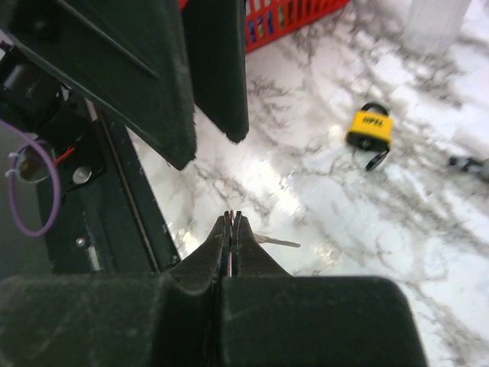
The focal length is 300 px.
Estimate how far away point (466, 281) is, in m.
0.279
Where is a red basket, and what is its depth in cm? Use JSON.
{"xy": [272, 19], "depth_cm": 42.5}
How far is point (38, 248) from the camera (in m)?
0.401
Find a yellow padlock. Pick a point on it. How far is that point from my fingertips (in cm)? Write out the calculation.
Where the fingertips would meet: at (234, 224), depth ≈ 14.9 cm
Yellow padlock: at (369, 131), depth ≈ 33.4 cm
Forward = object depth - fingertip depth = 33.4 - 14.9 = 18.5 cm
Right of the fingertips ≈ 14.3 cm
Down from the fingertips ≈ -7.9 cm
Total distance = √(forward² + right² + down²) = √(18.5² + 14.3² + (-7.9)²) = 24.7 cm
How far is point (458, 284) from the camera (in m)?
0.280
